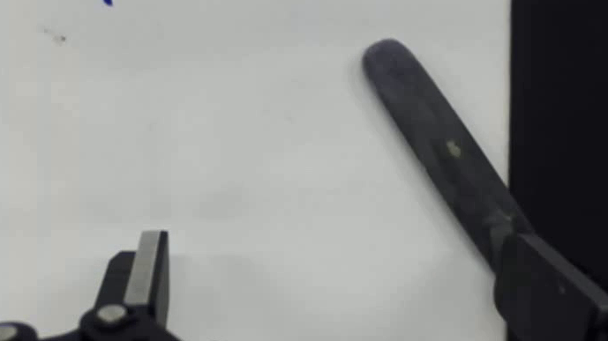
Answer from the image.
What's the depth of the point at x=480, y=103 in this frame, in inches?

6.6 inches

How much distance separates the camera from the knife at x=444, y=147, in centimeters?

16.4 centimeters

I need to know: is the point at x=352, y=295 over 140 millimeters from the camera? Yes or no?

yes

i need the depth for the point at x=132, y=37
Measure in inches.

6.2 inches

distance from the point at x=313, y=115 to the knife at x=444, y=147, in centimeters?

3.4 centimeters

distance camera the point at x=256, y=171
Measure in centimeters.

16.5 centimeters

